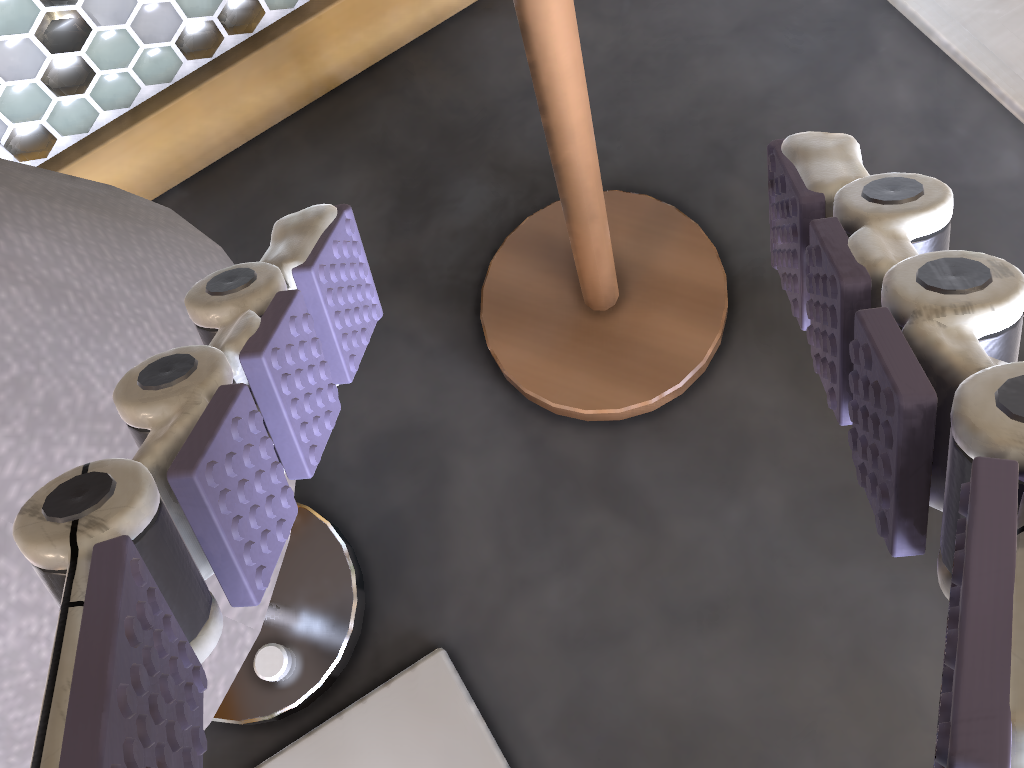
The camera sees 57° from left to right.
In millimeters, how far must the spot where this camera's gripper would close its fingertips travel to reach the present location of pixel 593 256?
309

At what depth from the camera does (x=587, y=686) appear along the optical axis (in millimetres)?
457

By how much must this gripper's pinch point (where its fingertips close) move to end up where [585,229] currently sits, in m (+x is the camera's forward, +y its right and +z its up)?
(0.281, 0.026, 0.054)

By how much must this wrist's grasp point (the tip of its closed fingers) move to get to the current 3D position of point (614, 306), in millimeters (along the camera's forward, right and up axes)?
(362, 48, 25)

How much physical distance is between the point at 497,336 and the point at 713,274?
0.122m

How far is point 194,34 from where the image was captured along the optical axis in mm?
542

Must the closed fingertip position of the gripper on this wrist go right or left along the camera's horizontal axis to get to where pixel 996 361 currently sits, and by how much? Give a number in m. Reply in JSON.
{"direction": "right", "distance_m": 0.045}

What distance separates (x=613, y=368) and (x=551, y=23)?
0.733ft

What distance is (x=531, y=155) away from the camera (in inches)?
22.54

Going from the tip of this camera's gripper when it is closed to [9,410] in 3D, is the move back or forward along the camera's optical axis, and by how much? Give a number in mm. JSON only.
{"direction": "forward", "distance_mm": 52}

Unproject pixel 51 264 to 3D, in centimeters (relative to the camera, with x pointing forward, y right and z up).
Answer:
(22.5, -11.0, 2.9)

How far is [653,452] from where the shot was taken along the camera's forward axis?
493 millimetres

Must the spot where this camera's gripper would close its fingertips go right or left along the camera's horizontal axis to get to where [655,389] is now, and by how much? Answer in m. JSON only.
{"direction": "right", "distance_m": 0.067}

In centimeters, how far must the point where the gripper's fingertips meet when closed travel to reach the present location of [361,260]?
3.7

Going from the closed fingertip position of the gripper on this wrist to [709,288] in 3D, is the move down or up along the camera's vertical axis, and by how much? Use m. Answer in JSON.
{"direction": "up", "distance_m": 0.034}

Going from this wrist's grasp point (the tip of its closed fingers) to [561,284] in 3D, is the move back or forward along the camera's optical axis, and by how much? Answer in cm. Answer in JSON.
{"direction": "forward", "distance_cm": 37.2}

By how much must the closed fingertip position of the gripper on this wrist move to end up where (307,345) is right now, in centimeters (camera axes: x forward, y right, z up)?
(-1.3, -3.7, -1.1)

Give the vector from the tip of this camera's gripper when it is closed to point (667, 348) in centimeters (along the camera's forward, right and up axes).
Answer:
(34.8, 7.5, 0.2)

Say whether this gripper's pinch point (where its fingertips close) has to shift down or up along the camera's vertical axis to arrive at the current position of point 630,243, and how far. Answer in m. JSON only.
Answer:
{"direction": "up", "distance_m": 0.061}
